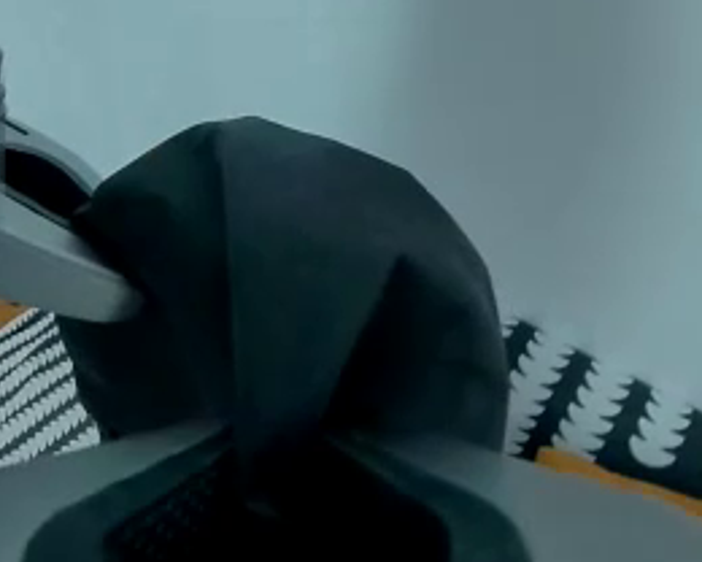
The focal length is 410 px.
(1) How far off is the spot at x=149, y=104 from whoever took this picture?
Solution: Around 0.872 metres
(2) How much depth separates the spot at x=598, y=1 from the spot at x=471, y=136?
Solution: Around 0.141 metres
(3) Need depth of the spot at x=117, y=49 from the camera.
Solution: Around 0.856 metres
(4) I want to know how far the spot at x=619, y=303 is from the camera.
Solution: Around 0.361 metres
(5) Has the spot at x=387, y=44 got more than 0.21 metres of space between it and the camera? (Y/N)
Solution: Y
